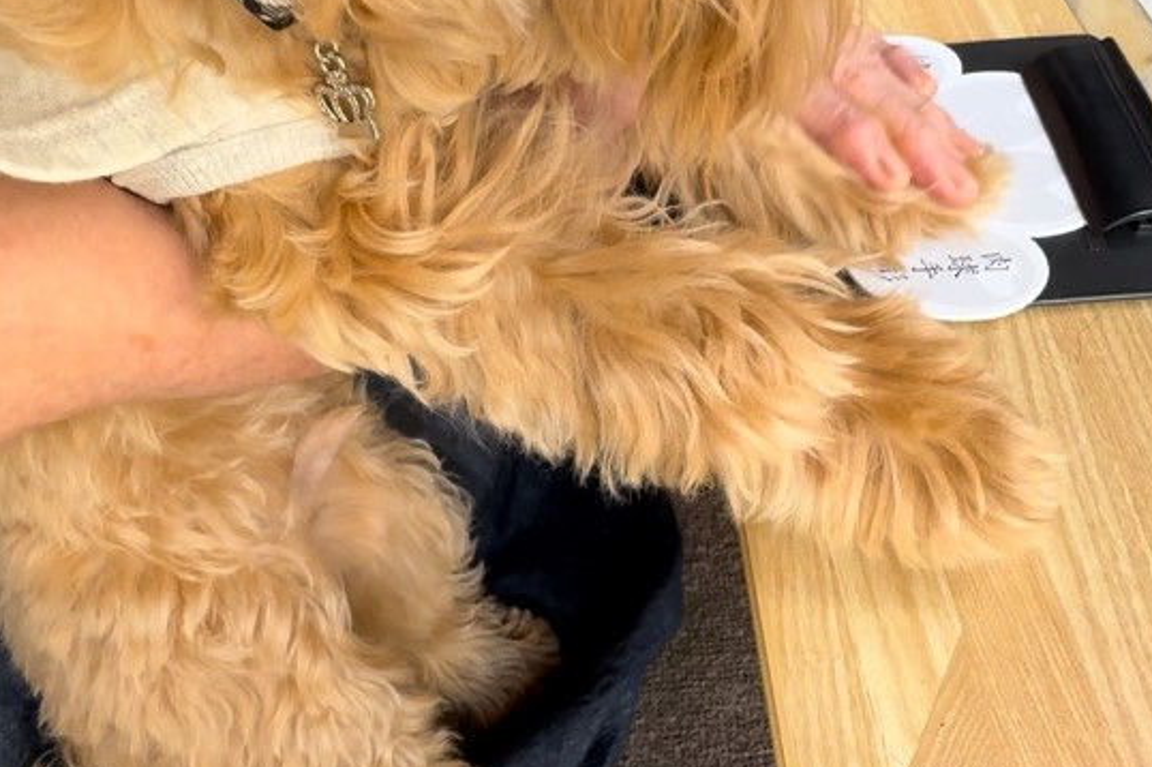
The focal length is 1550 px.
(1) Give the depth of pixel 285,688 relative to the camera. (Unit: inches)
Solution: Relative to the camera, pixel 285,688 sits at a depth of 18.2 inches.
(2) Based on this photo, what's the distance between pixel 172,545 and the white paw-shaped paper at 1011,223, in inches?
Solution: A string stretched from pixel 172,545 to the white paw-shaped paper at 1011,223 would measure 10.2 inches.
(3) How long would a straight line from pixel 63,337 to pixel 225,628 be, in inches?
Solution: From pixel 63,337 to pixel 225,628 it is 4.3 inches.
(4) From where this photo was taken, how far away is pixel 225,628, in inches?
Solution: From where the picture was taken, pixel 225,628 is about 17.8 inches away.
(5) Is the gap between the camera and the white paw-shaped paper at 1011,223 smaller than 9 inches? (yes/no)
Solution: No
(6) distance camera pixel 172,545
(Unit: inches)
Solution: From the lens, pixel 172,545 is about 17.5 inches away.
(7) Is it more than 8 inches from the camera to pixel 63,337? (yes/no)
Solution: Yes
